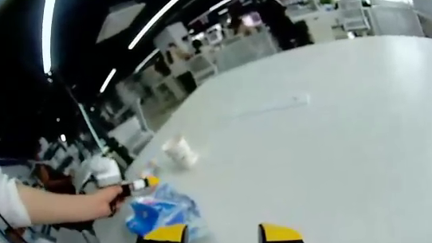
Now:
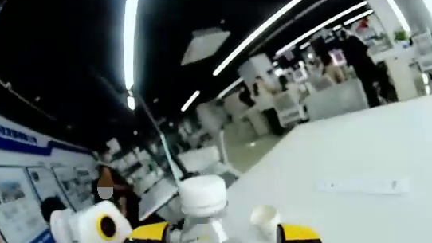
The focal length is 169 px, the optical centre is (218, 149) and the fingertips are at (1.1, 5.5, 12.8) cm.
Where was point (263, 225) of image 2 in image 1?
[173, 149]
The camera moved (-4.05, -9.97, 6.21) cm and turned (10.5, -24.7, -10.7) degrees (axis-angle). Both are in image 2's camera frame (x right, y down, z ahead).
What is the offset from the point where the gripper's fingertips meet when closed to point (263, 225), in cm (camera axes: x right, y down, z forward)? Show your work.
Same point in image 1: (173, 149)
Lens distortion: too large to triangulate
Depth ≈ 34.2 cm
Right of the camera ≈ 10.0 cm
Down from the camera ≈ 17.0 cm
Offset = (right, down, depth) − fingertips = (10.0, 17.0, 34.2) − (1.1, 5.5, 12.8) = (8.9, 11.5, 21.4) cm
Between the fingers? no
